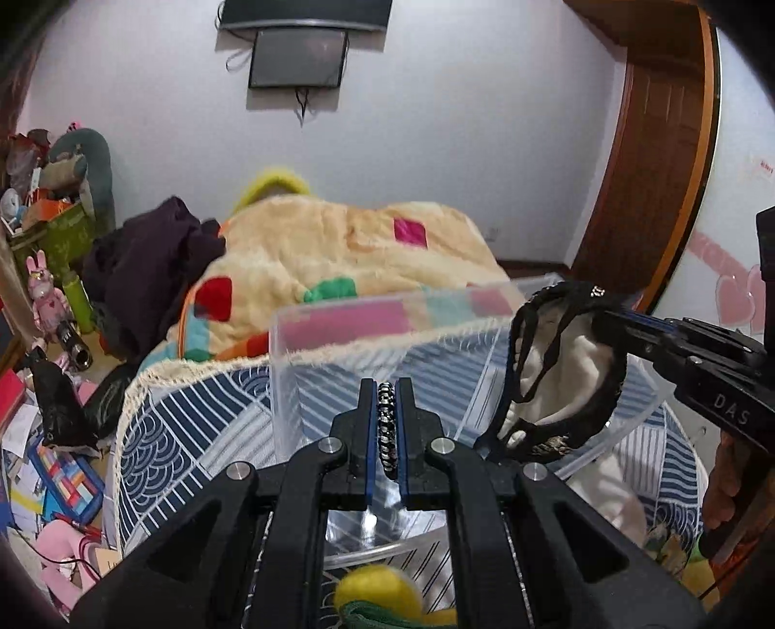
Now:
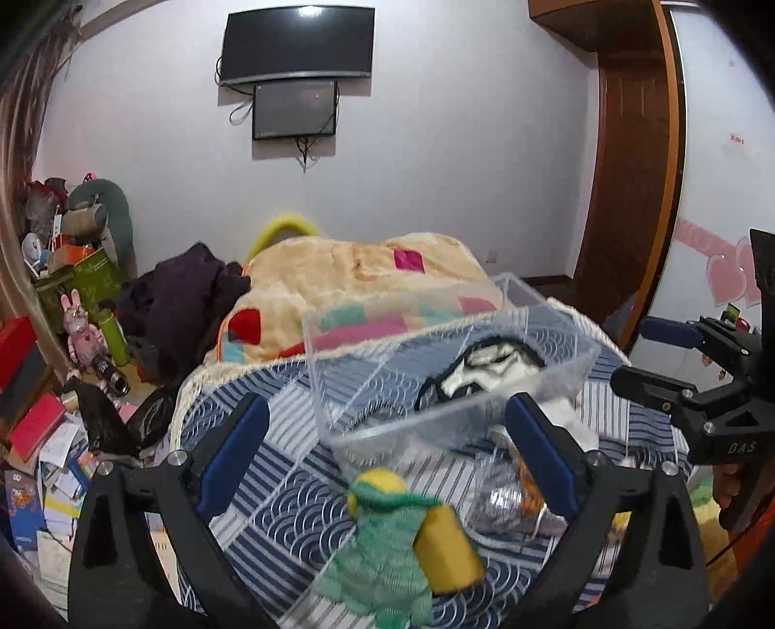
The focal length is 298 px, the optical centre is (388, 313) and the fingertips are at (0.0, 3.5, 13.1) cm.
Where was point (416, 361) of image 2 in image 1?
[428, 382]
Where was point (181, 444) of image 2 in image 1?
[121, 473]
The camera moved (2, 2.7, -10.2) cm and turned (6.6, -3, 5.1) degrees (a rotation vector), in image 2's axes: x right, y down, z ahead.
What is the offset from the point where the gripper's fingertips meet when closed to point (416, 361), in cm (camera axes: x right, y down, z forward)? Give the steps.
Match in image 1: (428, 382)
Lens distortion: small
Corrected for the turn = (428, 382) rotated by (-6.6, 3, -5.1) degrees = (453, 415)
Disparity in y = 415 − 361 = 54 px
Pixels from centre = 415 − 313 = 102 px
Depth = (focal length × move down − pixels from centre × move ahead) / disparity = (298 × 2.7 − 102 × (-10.2)) / 54 = (804.6 − (-1040.4)) / 54 = 1845 / 54 = 34.2 cm
Right of the camera = (x − centre x) × depth / focal length = (416 − 388) × 34.2 / 298 = 3.2 cm
Down from the camera = (y − centre y) × depth / focal length = (361 − 313) × 34.2 / 298 = 5.5 cm
From the fingertips = (right, down, depth) − fingertips = (3.2, 5.5, 34.2) − (0.0, 3.5, 13.1) = (3.2, 2.0, 21.1) cm
Between the fingers? no
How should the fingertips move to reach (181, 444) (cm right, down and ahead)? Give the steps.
Match in image 1: (121, 473)
Lens distortion: too large to triangulate
Depth ≈ 24.0 cm
Right of the camera ≈ -22.2 cm
Down from the camera ≈ 14.1 cm
From the fingertips = (right, down, depth) − fingertips = (-22.2, 14.1, 24.0) − (0.0, 3.5, 13.1) = (-22.2, 10.6, 10.9) cm
Between the fingers? no
